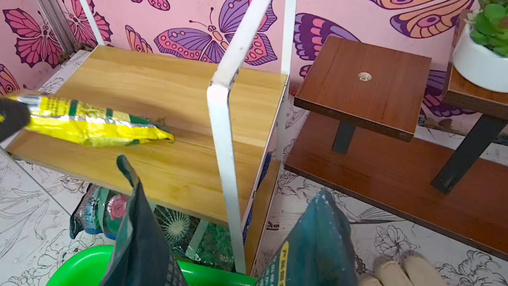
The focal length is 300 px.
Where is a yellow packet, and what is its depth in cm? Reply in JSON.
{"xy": [80, 123], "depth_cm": 24.2}
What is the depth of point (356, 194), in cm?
48.7
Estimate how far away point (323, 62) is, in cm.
45.0
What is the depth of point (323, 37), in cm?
57.0
